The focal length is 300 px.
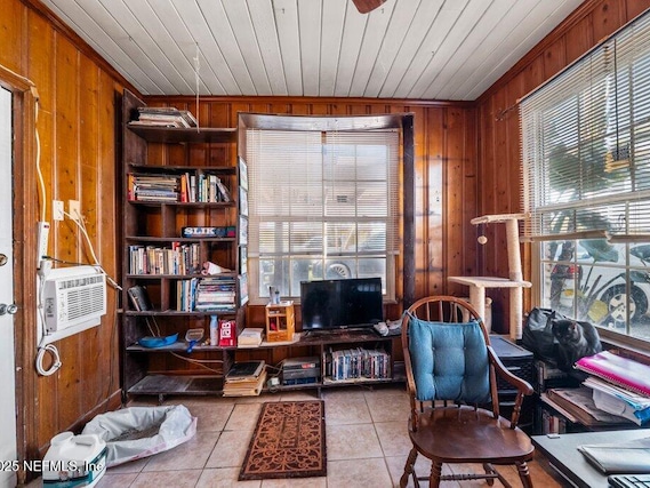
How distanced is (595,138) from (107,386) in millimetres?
3772

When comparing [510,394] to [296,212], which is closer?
[510,394]

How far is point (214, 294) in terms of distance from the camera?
8.53ft

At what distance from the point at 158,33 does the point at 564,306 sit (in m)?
3.32

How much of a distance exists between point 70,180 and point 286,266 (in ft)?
5.64

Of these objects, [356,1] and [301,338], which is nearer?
[356,1]

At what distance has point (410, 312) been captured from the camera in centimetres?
174

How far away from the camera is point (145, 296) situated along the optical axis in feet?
8.82

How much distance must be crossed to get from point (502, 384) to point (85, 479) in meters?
2.44

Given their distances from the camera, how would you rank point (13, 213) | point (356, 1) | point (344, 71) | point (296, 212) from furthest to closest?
point (296, 212), point (344, 71), point (13, 213), point (356, 1)

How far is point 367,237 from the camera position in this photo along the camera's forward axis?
299cm

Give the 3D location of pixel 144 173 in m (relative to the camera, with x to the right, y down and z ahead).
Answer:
(-1.57, -0.62, 2.72)

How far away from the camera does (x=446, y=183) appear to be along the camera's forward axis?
297 cm

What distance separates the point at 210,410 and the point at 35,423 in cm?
101

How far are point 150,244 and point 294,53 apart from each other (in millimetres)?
2027

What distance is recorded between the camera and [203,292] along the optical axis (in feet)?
8.52

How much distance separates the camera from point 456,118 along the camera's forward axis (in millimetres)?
2978

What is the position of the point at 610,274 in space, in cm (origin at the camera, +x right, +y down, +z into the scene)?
(168, 18, 168)

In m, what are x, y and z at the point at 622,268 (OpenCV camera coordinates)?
(1.67, 0.14, 1.60)

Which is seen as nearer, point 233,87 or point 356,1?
point 356,1

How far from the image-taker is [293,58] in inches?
90.8

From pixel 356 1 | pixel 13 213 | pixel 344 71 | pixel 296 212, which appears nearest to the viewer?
pixel 356 1

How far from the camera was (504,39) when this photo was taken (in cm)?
203
